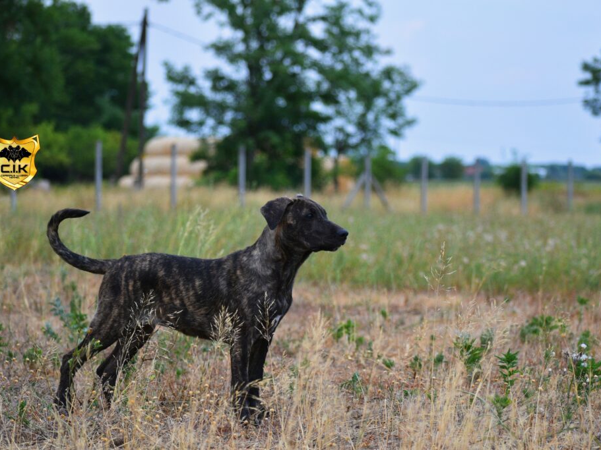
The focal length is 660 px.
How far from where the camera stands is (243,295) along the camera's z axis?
4.22 metres

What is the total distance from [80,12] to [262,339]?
151ft

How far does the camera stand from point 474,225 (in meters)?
13.9

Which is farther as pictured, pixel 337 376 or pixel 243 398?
pixel 337 376

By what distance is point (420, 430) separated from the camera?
342cm

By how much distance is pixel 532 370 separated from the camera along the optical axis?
497 cm

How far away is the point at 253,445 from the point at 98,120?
154 ft

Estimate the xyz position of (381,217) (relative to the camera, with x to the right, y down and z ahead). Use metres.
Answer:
(1.87, -0.18, 15.24)

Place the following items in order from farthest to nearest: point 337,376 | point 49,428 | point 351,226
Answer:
point 351,226
point 337,376
point 49,428

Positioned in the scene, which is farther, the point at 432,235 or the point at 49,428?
the point at 432,235

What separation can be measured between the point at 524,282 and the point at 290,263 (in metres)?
4.88

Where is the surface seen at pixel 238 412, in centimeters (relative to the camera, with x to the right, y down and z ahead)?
(-37, 113, 399)

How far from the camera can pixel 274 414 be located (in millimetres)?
4426

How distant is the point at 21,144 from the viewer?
15.5 feet

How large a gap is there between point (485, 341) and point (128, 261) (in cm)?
276

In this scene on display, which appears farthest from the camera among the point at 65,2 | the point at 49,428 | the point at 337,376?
the point at 65,2

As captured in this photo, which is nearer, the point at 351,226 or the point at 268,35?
the point at 351,226

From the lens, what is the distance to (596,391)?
4332 millimetres

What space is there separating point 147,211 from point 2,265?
10.8 feet

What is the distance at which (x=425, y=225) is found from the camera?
43.6ft

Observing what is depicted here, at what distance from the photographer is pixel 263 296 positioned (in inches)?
164

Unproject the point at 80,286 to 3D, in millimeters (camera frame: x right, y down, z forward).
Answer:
(-2419, 674, 7325)

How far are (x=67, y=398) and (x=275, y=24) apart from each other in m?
24.5
